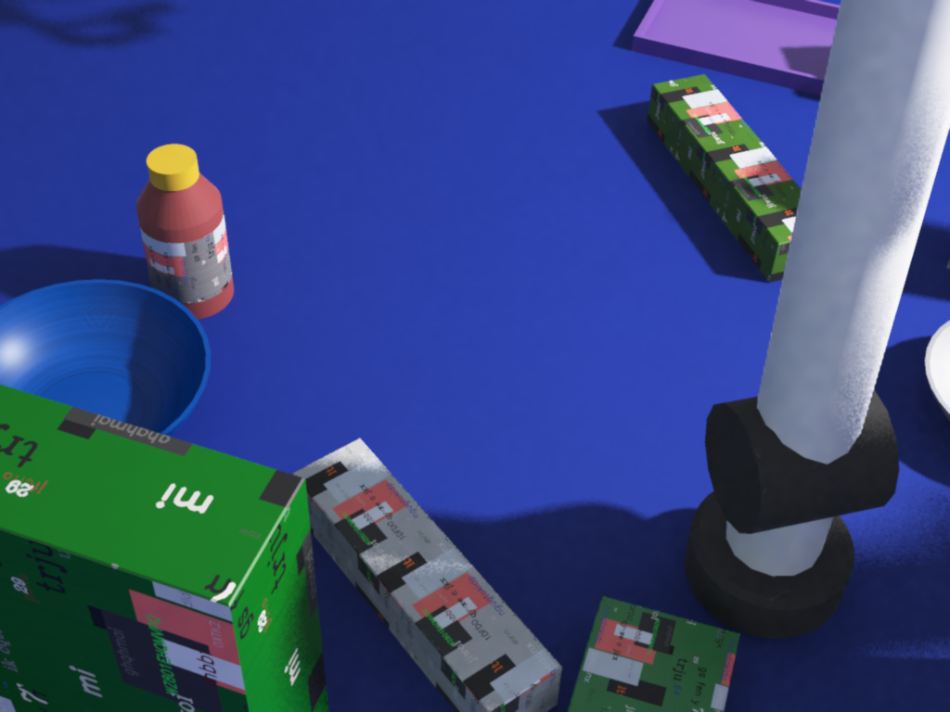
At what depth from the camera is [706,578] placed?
0.716m

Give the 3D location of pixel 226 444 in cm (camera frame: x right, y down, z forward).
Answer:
(-14.9, 5.3, 80.8)

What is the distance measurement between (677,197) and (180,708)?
0.577 m

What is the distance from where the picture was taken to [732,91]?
1.081m

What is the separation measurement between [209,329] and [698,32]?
51.3cm

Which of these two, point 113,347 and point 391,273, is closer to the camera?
point 113,347

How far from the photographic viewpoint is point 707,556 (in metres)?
0.716

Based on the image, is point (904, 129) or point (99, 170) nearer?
point (904, 129)

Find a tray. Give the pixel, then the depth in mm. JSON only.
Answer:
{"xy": [744, 38], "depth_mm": 1130}

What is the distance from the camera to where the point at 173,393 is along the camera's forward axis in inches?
32.31

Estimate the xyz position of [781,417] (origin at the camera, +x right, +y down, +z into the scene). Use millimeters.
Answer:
(145, 29, 636)

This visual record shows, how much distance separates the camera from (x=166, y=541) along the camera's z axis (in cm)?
48.9

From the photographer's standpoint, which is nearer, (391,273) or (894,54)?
(894,54)

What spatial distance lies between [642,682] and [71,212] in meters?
0.536

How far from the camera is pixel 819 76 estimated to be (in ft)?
3.587

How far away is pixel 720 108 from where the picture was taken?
39.46 inches

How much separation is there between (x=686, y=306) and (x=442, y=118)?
0.267m

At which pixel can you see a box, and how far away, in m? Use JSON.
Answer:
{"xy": [728, 168], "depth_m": 0.952}

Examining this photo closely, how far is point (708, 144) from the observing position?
0.971 m
